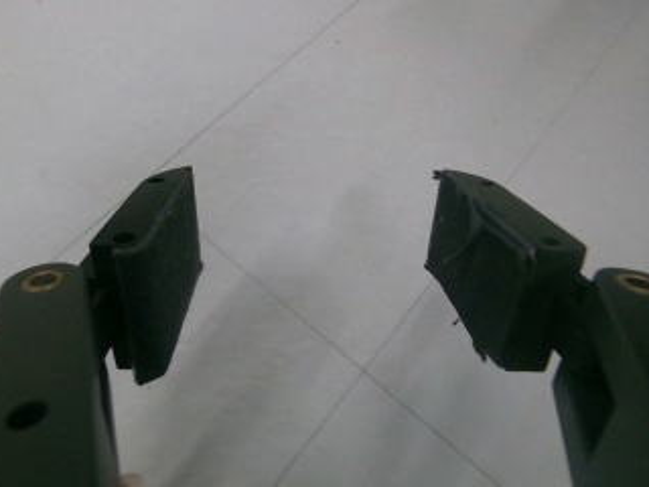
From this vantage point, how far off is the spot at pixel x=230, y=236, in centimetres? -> 13.6 centimetres
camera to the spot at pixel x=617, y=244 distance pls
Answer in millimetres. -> 143 millimetres
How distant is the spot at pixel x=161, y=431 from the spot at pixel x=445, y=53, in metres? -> 0.163 metres
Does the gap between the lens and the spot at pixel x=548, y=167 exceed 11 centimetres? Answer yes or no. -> Yes
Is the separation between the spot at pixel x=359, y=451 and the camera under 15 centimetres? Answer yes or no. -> Yes
